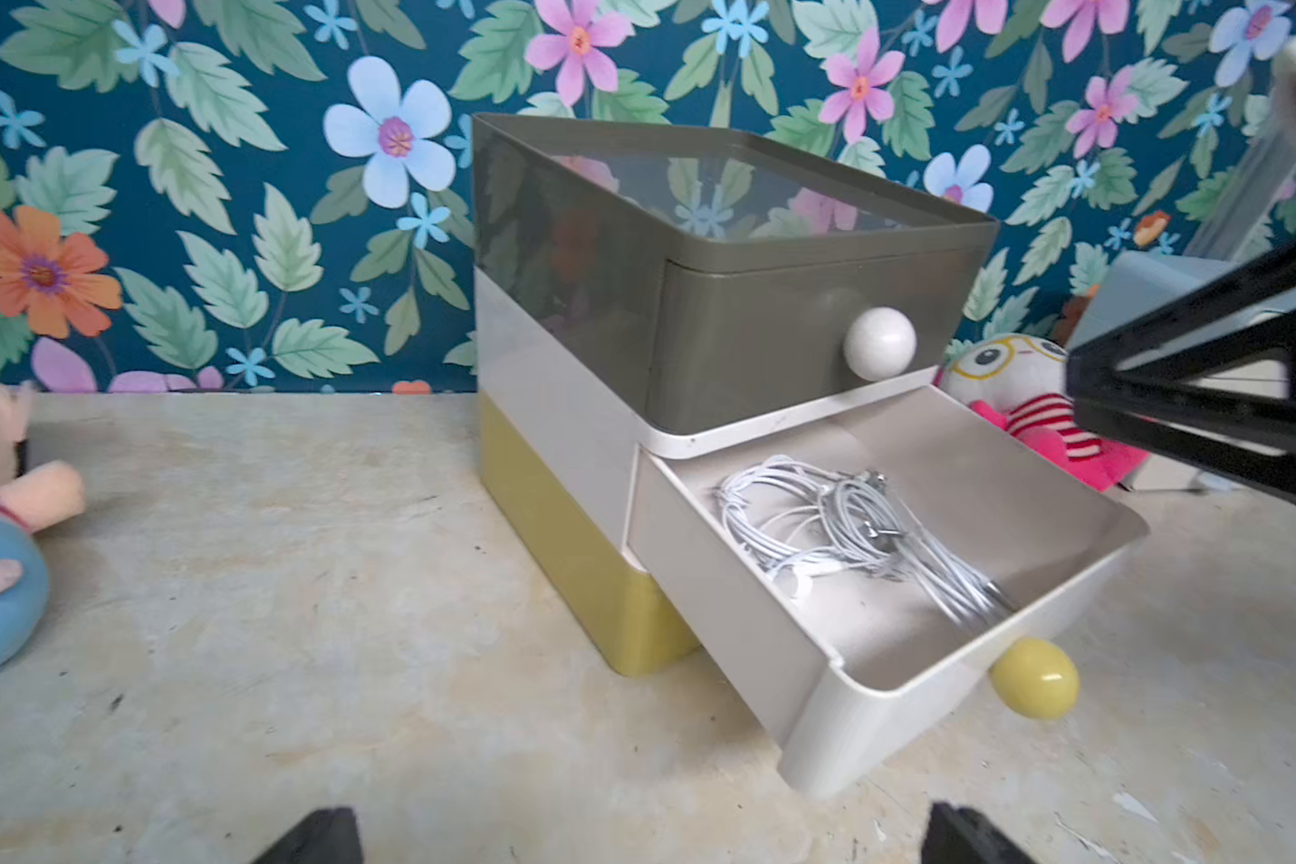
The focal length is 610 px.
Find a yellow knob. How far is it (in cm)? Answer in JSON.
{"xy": [1034, 680], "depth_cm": 22.0}
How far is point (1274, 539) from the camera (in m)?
0.548
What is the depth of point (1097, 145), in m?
0.591
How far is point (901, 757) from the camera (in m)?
0.317
